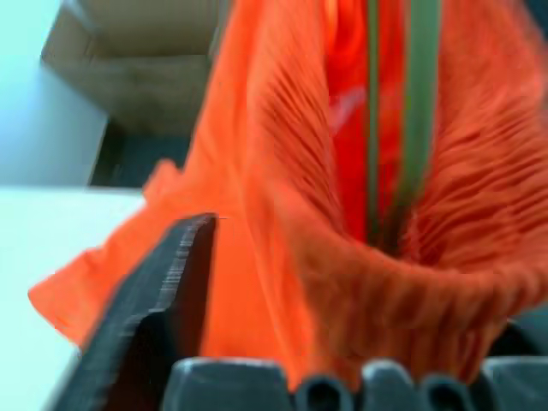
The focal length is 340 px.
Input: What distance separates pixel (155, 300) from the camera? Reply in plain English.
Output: Looks like 2.5 inches.
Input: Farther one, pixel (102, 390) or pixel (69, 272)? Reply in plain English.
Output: Pixel (69, 272), by depth.
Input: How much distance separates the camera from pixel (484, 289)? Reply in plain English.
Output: Roughly 3.2 inches from the viewpoint.
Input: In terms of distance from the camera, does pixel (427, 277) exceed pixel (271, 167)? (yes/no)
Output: no
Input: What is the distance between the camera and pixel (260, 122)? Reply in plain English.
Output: Looks like 4.5 inches.
